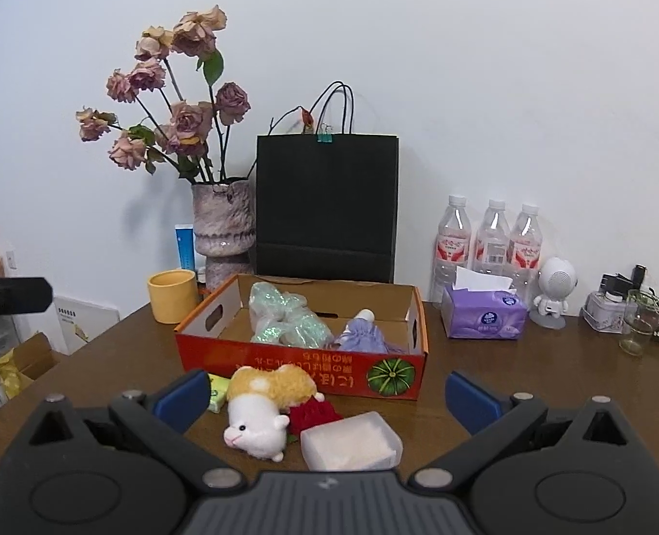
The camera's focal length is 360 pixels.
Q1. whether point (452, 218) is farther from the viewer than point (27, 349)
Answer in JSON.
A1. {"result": false}

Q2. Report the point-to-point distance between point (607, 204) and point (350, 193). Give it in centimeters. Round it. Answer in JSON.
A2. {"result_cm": 55}

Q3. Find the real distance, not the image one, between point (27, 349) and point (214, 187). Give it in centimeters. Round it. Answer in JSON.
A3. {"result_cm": 123}

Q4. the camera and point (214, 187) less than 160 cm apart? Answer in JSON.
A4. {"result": true}

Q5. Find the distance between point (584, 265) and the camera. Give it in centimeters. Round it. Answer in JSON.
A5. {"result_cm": 63}

